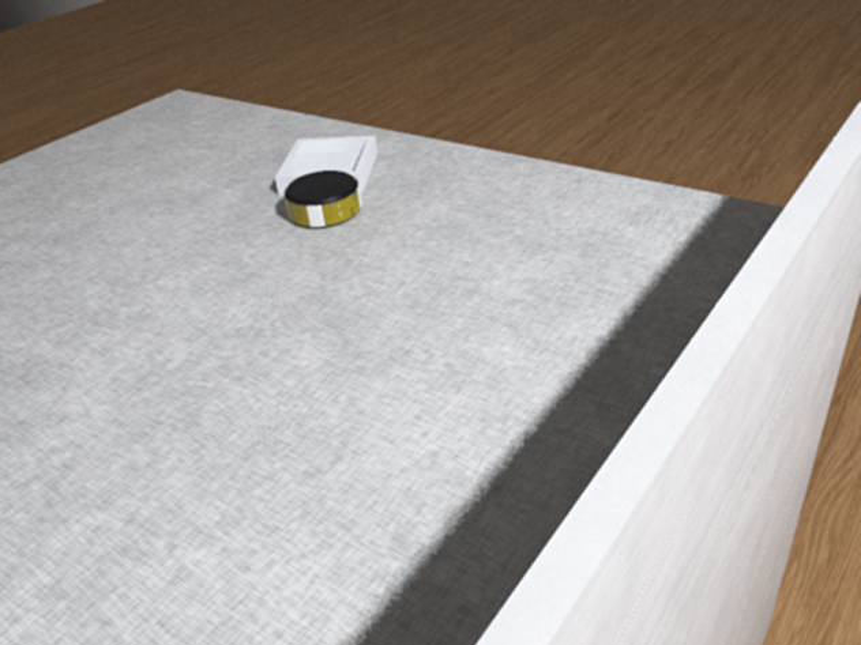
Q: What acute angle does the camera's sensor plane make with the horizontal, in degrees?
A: 55°
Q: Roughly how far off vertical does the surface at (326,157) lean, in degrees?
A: 88°
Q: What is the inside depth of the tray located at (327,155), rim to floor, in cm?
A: 1.6 cm
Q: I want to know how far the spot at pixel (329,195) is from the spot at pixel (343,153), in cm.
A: 17.9 cm
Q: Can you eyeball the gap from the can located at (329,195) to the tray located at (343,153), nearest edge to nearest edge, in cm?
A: 0.6 cm
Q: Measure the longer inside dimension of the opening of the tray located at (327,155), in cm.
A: 9.8 cm
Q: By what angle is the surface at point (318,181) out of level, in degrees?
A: 0°
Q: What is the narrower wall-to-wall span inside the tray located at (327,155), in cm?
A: 8.8 cm
